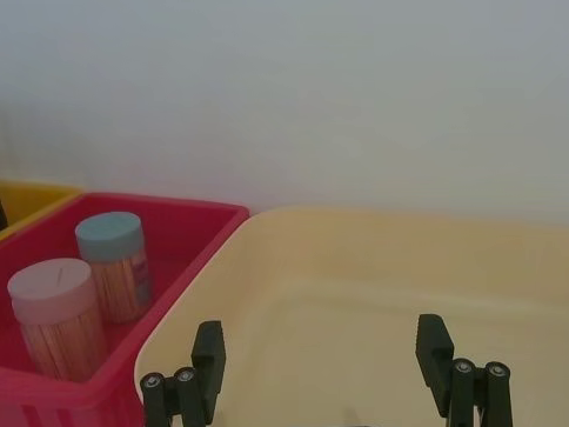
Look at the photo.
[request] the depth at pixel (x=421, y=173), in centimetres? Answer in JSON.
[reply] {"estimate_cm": 37.9}
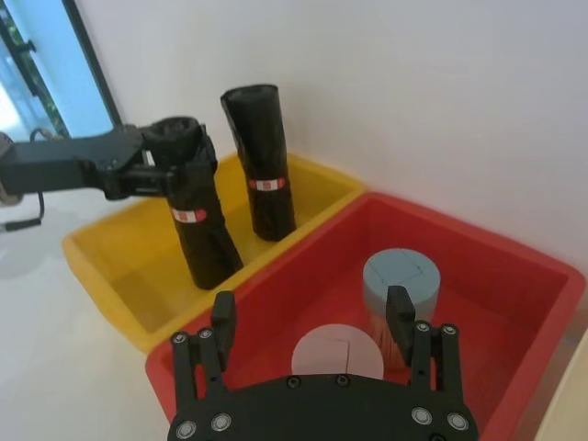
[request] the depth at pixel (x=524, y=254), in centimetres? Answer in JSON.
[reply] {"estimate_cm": 26.3}
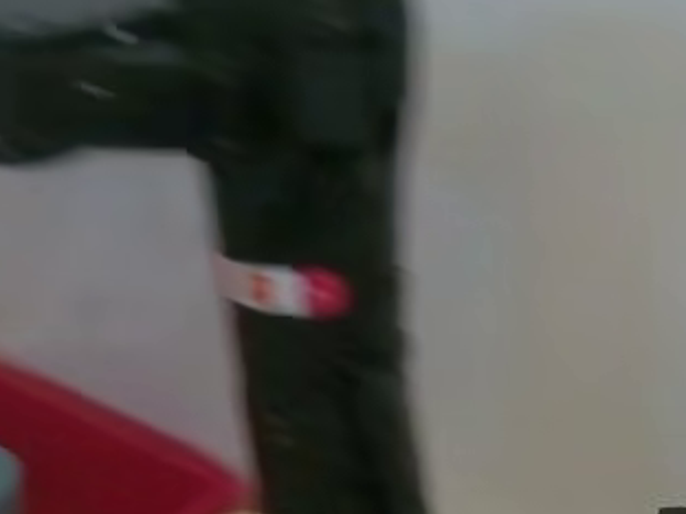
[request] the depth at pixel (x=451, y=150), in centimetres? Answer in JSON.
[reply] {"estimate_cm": 33.0}
